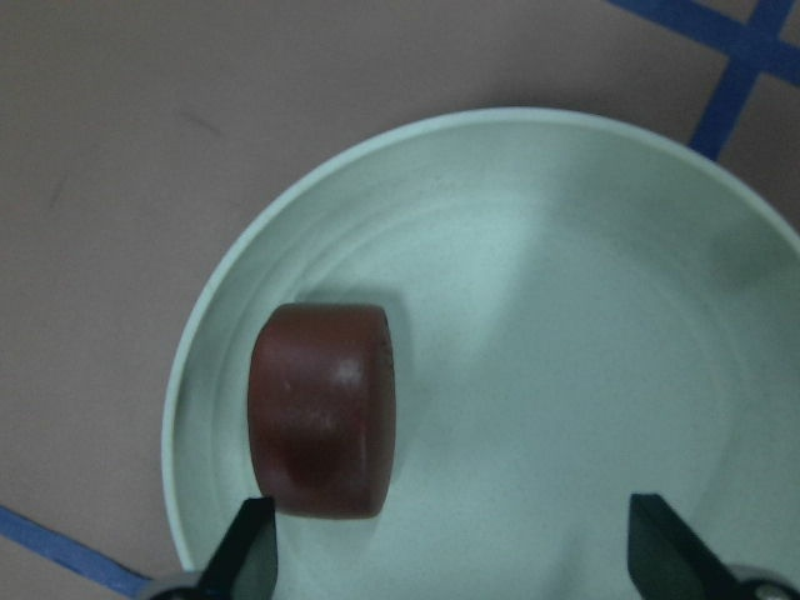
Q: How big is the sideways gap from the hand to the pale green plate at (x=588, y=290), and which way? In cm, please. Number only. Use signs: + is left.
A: -4.4
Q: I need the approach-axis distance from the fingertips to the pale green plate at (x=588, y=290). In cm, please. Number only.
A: 2.1
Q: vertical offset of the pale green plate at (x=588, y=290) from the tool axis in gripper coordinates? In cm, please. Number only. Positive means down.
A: -5.9
